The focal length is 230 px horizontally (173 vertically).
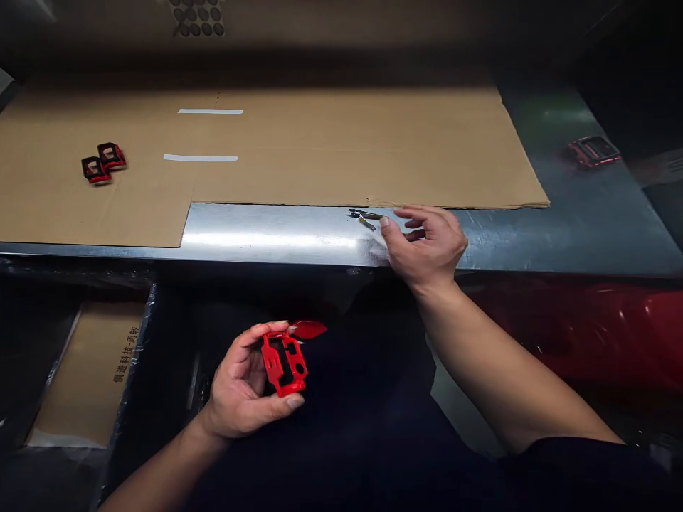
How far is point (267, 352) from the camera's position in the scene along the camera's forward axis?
0.653 feet

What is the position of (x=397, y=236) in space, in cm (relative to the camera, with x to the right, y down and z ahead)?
(6.3, -3.2, 30.1)

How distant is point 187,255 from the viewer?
0.923 ft

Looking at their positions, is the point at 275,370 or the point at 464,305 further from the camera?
the point at 464,305

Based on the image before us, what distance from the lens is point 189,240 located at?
286 millimetres

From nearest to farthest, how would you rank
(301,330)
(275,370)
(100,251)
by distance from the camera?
(275,370) → (100,251) → (301,330)

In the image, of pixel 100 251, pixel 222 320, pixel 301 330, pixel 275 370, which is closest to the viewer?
pixel 275 370

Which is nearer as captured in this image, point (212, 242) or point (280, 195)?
point (212, 242)

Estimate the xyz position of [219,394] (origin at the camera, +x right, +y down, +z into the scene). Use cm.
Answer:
(-10.8, 16.9, 18.8)

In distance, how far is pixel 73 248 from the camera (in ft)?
0.770

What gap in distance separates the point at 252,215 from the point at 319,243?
11.7cm

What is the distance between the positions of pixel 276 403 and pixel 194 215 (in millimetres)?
319

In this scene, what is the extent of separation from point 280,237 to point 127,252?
233mm

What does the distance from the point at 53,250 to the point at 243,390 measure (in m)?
0.377

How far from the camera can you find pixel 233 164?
343 mm

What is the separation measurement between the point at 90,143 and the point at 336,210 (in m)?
0.467

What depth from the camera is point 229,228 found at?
0.306 metres

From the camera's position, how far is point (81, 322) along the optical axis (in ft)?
1.528

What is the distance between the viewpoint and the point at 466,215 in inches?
16.18

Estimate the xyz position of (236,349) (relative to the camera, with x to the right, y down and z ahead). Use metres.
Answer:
(-0.098, 0.121, 0.201)

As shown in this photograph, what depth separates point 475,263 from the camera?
38.5cm

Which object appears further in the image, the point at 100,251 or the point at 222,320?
the point at 222,320

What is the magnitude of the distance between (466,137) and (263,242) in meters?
0.430
